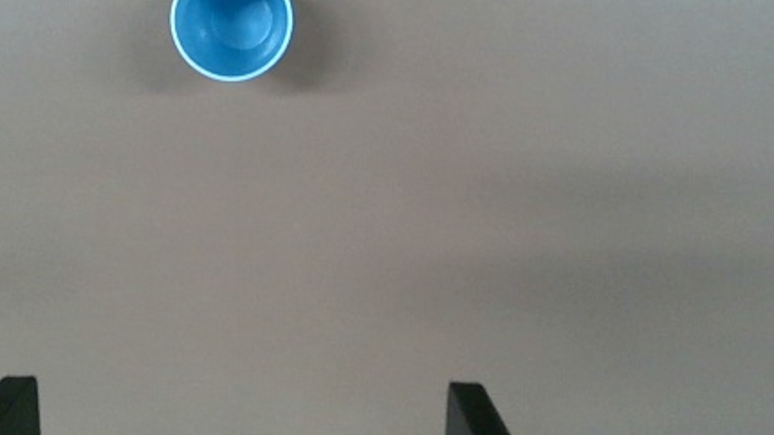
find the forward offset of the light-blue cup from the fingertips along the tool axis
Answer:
about 403 millimeters
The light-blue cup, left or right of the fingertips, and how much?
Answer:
left 35 millimeters
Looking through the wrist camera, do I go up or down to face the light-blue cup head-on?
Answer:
up
